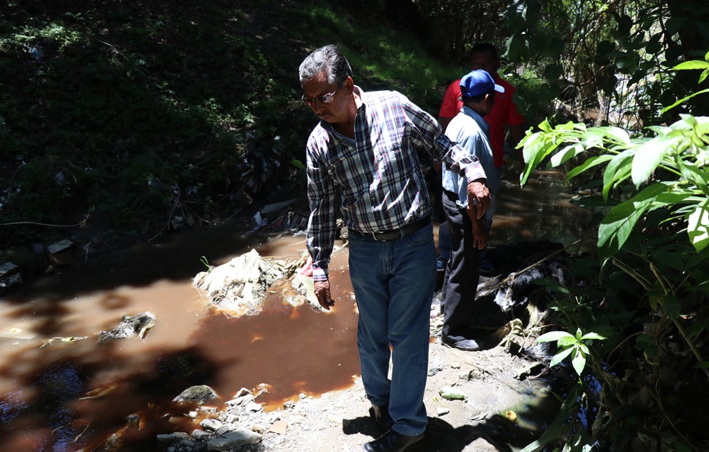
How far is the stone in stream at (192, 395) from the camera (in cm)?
350.4
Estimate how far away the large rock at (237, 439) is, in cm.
298.8
